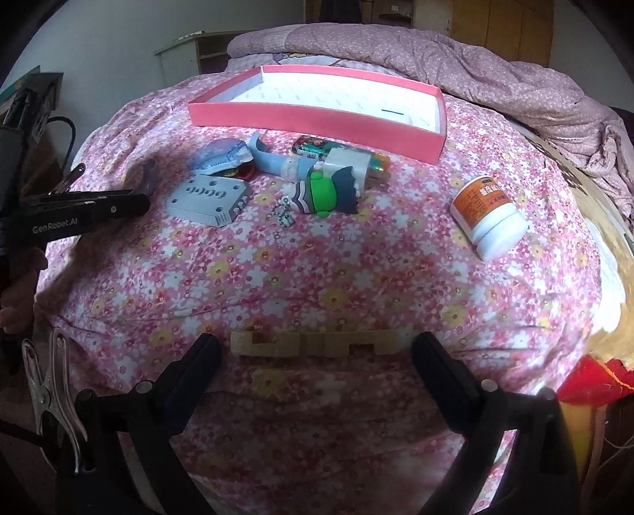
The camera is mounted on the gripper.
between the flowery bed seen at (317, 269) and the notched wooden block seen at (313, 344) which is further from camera The flowery bed
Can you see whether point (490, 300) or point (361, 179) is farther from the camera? Point (361, 179)
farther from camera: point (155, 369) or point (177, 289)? Point (177, 289)
